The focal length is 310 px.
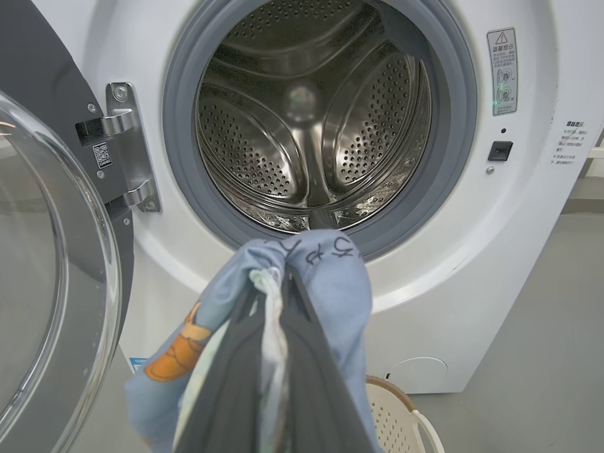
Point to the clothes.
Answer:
(334, 276)

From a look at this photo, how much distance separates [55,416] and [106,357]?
0.165ft

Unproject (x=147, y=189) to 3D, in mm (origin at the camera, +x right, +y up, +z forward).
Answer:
(-165, 40, 317)

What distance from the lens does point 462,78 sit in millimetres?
292

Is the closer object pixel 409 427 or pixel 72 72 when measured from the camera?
pixel 72 72

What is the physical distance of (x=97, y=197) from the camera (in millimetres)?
167

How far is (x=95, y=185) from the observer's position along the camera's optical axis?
9.75 inches

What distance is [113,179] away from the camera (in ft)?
0.869

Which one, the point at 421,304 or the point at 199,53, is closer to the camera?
the point at 199,53

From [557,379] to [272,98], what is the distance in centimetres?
77.0

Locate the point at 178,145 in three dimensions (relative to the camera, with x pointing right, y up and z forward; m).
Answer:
(-0.127, 0.083, 0.304)

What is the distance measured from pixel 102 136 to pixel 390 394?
18.27 inches

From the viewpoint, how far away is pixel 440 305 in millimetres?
423

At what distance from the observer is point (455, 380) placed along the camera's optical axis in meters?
0.527

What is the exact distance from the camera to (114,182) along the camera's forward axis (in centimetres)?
26.7

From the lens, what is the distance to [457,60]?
283mm

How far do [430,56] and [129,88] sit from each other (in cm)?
28.5

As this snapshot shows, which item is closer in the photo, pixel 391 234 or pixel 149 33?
pixel 149 33
